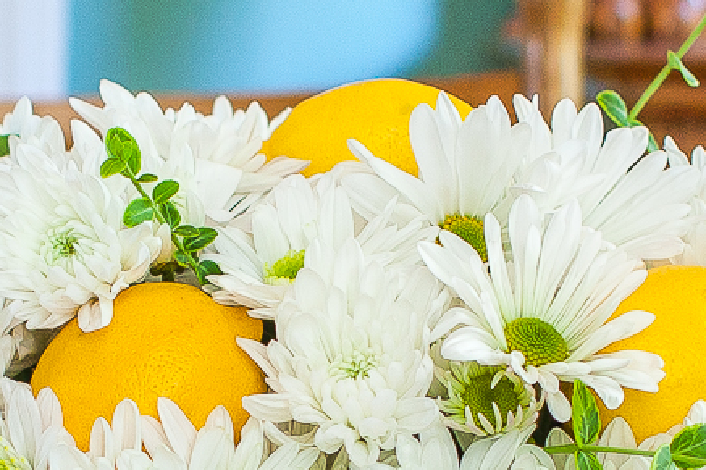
Would you say pixel (692, 352) sits under 100 centimetres away from the camera?
Yes

Would you say the white flower arrangement sits under 40 centimetres away from the camera?
No

Would you say pixel (556, 465) sits under 40 centimetres away from the camera?
No

Would you say the yellow lemon seen at (154, 359) sits under 30 centimetres away from the camera?
No

